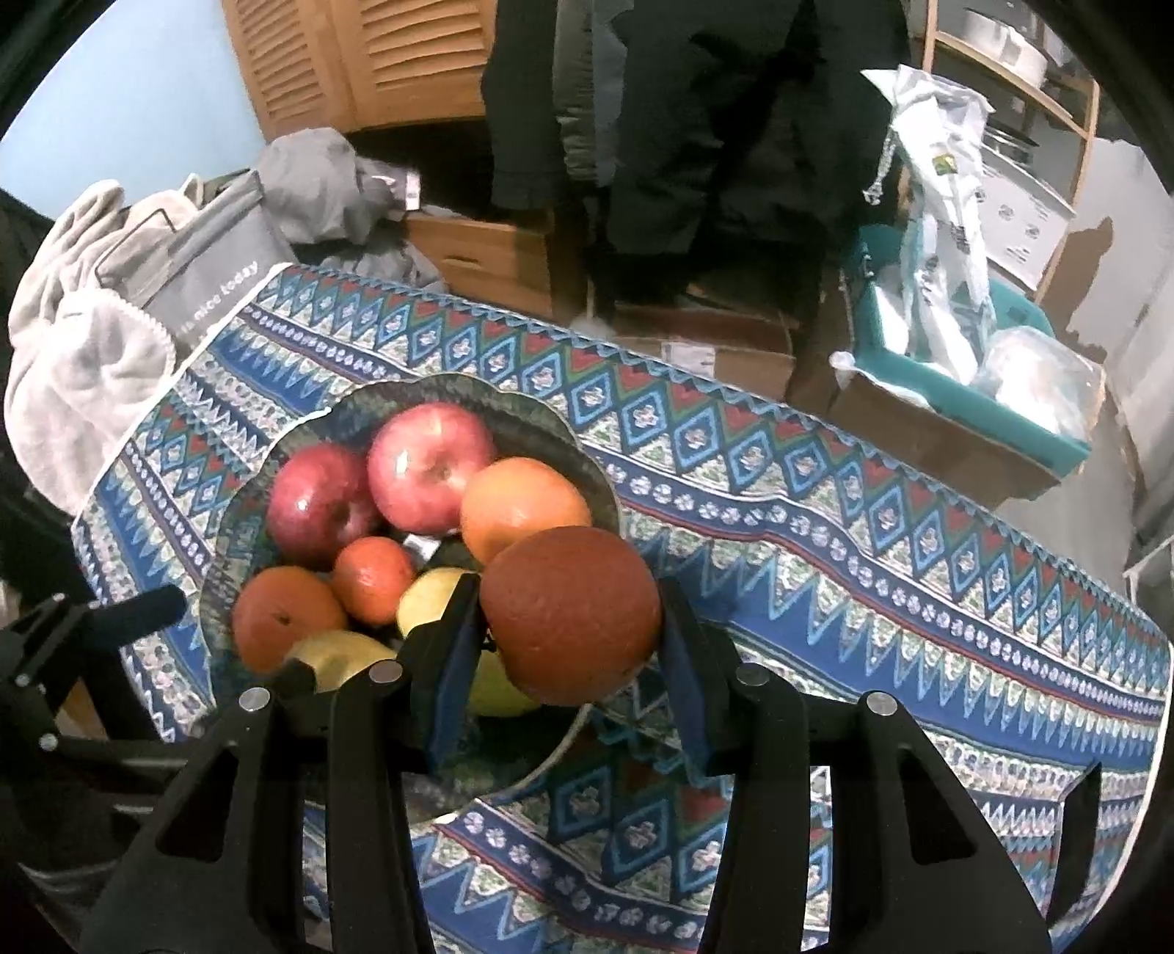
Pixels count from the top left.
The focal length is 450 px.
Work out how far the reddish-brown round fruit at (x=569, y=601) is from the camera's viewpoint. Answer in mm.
The reddish-brown round fruit at (x=569, y=601) has a depth from the camera of 95 mm.
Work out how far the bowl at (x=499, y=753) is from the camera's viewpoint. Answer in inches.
The bowl at (x=499, y=753) has a depth from the camera of 6.3 in.
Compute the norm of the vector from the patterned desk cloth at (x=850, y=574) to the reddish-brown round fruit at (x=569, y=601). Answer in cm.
The segment joining the patterned desk cloth at (x=850, y=574) and the reddish-brown round fruit at (x=569, y=601) has a length of 18.6 cm.
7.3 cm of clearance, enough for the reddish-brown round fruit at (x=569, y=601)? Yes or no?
yes
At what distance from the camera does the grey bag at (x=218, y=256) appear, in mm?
The grey bag at (x=218, y=256) has a depth from the camera of 354 mm.
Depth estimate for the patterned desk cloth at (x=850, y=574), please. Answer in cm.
The patterned desk cloth at (x=850, y=574) appears at a camera distance of 20.3 cm.
